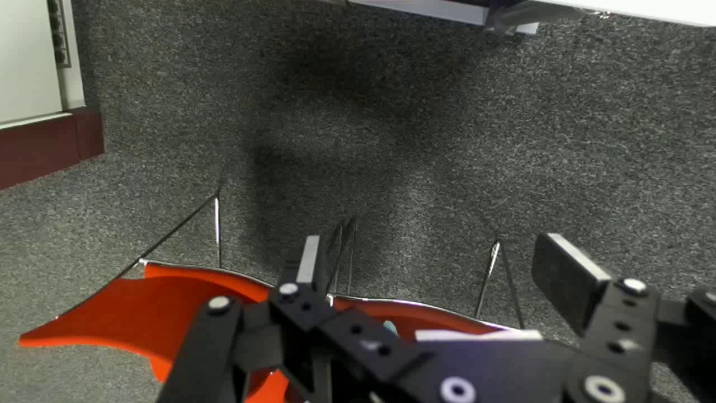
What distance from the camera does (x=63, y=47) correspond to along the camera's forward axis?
121.1cm

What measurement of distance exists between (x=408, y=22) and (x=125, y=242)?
1.351 meters

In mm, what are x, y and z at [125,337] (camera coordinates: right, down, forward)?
(-403, 243, 681)

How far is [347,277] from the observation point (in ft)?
4.626

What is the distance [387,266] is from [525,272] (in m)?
0.460

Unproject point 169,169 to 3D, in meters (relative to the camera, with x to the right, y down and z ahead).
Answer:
(-0.657, -0.114, 1.379)

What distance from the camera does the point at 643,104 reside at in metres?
1.027

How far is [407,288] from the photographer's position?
1384 mm

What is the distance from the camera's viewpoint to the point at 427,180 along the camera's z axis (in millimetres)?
1217

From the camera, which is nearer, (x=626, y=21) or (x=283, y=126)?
(x=626, y=21)

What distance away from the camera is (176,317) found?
2.530 ft

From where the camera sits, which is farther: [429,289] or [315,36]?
[429,289]

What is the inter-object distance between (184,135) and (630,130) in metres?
1.368

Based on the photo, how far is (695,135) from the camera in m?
1.032

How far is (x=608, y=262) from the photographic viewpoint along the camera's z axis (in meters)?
1.209

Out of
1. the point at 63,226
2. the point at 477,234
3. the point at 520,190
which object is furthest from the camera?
the point at 63,226

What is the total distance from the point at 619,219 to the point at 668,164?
0.194 meters

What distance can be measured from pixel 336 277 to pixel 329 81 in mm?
681

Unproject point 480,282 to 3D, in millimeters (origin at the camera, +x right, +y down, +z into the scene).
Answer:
(442, 280, 1318)

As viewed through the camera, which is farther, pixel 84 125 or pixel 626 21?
pixel 84 125

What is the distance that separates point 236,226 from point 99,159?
1.856ft

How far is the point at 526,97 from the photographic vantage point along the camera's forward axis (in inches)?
42.21

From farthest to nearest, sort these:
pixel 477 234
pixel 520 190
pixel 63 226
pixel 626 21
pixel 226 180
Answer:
pixel 63 226
pixel 226 180
pixel 477 234
pixel 520 190
pixel 626 21
